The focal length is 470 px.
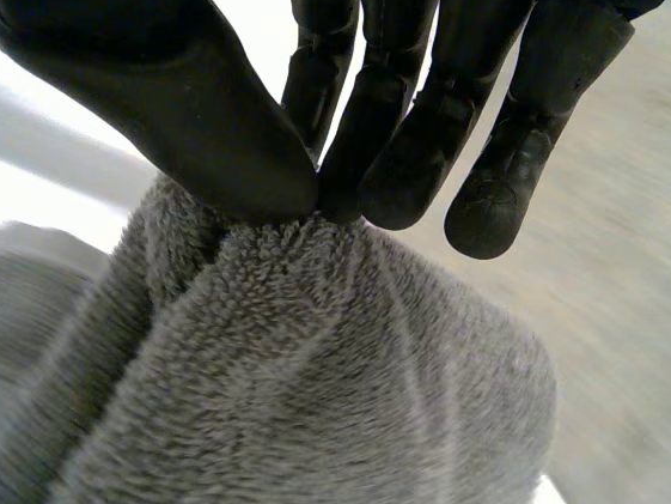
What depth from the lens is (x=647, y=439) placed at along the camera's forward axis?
498 millimetres

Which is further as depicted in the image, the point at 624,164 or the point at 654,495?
the point at 624,164

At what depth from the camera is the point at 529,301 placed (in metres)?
0.62

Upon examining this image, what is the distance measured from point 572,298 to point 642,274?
8.2cm

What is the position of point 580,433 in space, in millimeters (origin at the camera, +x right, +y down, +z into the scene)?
(284, 211, 540)

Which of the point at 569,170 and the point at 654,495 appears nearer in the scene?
the point at 654,495

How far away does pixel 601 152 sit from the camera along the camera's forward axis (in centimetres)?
62.2

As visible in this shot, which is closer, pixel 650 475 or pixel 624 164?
pixel 650 475

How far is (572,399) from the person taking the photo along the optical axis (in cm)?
55.7

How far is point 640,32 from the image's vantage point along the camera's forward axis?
63.6 centimetres

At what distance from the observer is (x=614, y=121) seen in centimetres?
62.2

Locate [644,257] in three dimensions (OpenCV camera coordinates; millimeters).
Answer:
(363, 7, 552)

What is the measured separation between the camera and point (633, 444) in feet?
1.66

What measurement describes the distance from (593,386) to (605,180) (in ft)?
0.86

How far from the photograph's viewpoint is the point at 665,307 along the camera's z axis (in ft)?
1.72

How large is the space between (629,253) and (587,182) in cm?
11.2

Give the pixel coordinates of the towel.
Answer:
(291,396)

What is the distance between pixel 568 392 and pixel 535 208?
9.77 inches
